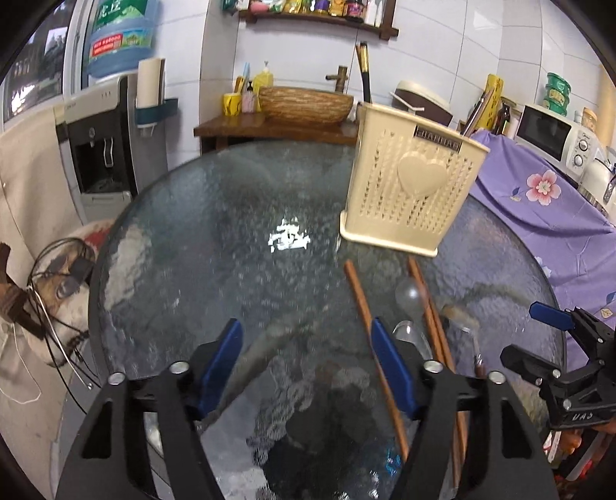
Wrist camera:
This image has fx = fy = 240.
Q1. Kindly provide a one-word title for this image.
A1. Utensils

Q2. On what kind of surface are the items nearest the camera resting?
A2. They are resting on a dark, glossy, rounded tabletop.

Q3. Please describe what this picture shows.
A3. A black robotic gripper is positioned over a dark table holding a cream perforated basket, thin brown sticks and spoon-like utensils, with a water dispenser, a microwave and a tiled wall in the background.

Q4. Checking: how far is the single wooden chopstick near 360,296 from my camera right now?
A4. Roughly 209 millimeters.

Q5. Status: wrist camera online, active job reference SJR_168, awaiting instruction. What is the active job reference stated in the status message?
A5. SJR_168

